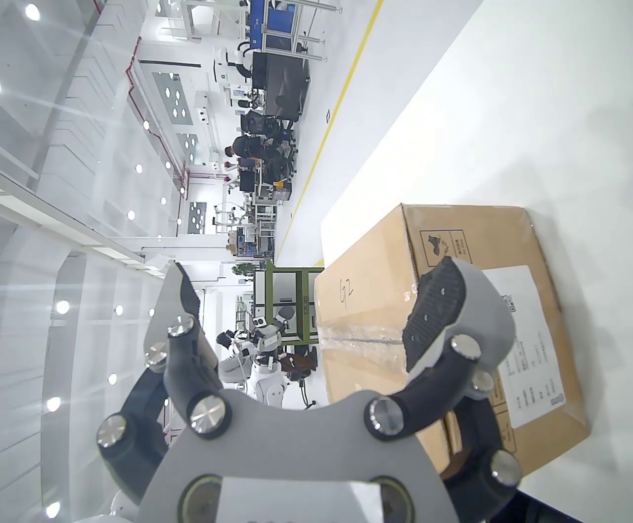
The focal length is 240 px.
dist the surface at (494, 302) to the surface at (116, 53)? Tell me briefly.
=> Somewhere around 6309 mm.
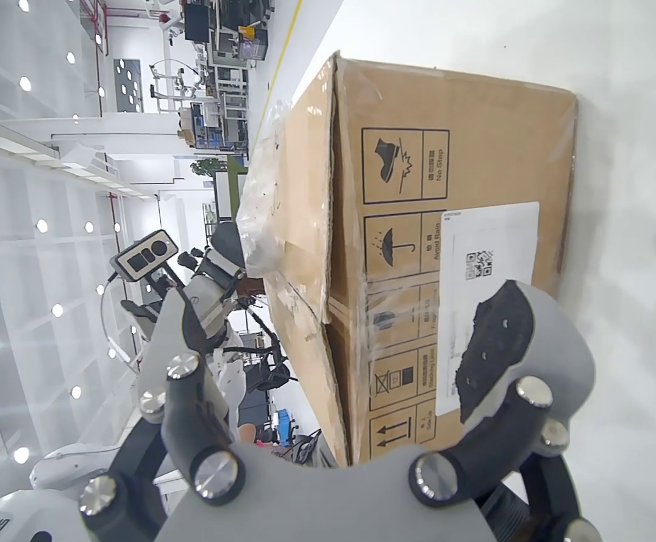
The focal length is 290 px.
dist the surface at (619, 421) to the surface at (296, 28)? Tell me briefly.
=> Somewhere around 3576 mm.
